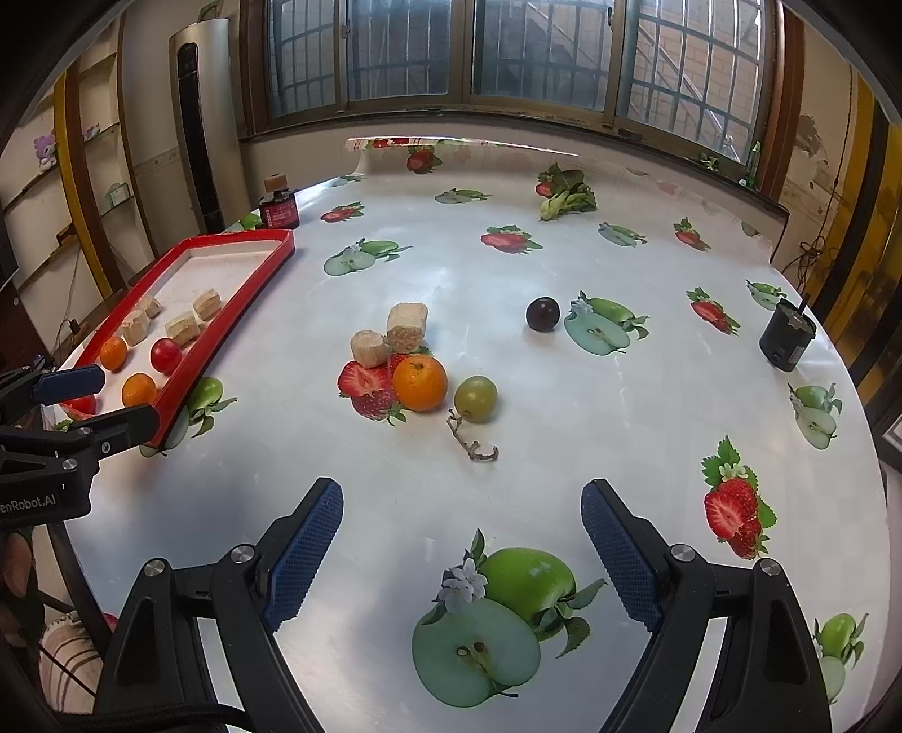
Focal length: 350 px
Query: What's farther from the viewpoint: the red jar @ (277, 207) or the green grape @ (477, 395)?
Result: The red jar.
Query: Compute the norm of the vector from the green grape @ (477, 395) to the red jar @ (277, 207).
Result: 42 cm.
Query: For a 1 cm opening, is the green grape @ (477, 395) narrow enough?
Result: No.
